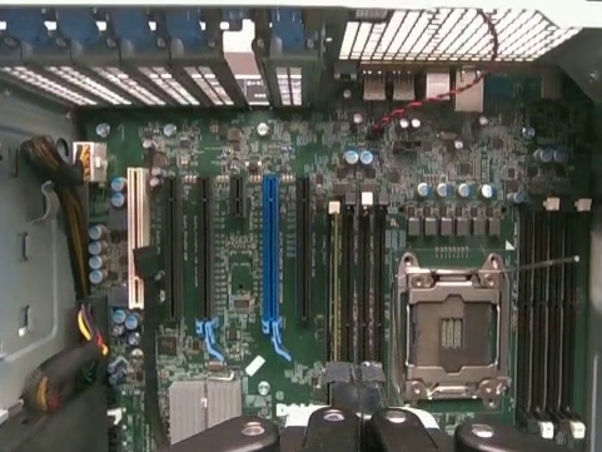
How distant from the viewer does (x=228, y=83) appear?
24.9cm

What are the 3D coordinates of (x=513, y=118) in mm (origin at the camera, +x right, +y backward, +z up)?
(138, -312, 70)

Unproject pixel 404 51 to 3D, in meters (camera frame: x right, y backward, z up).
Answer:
(0.055, -0.258, 0.092)

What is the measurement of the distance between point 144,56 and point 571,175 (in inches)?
10.50

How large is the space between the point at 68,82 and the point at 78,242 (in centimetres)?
10.4

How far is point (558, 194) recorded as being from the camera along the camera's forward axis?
0.311 m

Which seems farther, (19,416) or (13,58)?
(19,416)

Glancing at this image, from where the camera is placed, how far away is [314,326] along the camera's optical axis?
318mm

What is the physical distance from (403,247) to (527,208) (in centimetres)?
8.1

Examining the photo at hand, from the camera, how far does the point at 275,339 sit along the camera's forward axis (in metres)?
0.304

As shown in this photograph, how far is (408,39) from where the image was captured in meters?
0.238

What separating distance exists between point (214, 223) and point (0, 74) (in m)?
0.138

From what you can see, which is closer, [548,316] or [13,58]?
[13,58]

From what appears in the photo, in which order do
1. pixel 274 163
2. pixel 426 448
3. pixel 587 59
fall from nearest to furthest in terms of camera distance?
pixel 426 448 < pixel 587 59 < pixel 274 163

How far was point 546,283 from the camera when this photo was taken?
12.37 inches

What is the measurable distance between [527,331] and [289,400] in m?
0.161

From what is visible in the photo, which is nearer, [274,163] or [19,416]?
[19,416]

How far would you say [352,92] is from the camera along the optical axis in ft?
1.007

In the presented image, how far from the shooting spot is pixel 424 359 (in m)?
0.315

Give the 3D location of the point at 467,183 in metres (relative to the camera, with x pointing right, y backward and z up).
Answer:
(0.107, -0.313, 0.027)

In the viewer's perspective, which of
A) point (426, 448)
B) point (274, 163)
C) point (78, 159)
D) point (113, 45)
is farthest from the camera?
point (274, 163)

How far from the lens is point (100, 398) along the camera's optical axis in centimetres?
29.1

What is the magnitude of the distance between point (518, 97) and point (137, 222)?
0.253 meters
